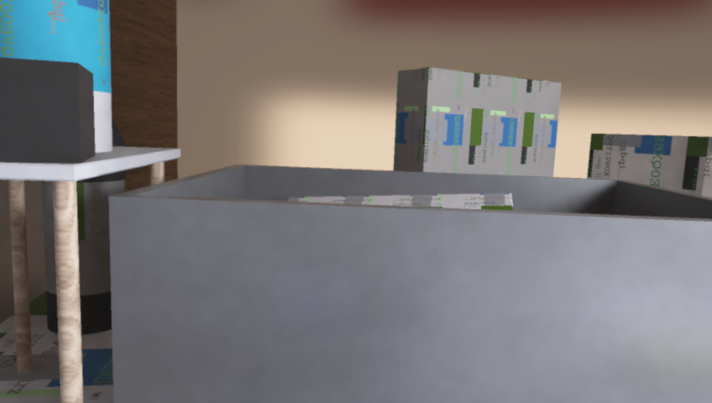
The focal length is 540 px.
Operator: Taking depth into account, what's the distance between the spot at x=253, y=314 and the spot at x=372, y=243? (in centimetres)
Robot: 7.4 centimetres.
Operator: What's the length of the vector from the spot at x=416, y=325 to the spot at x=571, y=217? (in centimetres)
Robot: 9.6 centimetres.
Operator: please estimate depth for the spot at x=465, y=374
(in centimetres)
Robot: 28.5 centimetres.
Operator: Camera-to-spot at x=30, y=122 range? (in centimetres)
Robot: 25.6 centimetres.
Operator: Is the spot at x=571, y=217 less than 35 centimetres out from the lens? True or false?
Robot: True.
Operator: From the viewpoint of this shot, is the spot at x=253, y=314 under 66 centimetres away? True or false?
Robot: True.
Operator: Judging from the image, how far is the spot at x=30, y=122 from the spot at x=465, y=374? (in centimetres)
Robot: 25.1 centimetres.
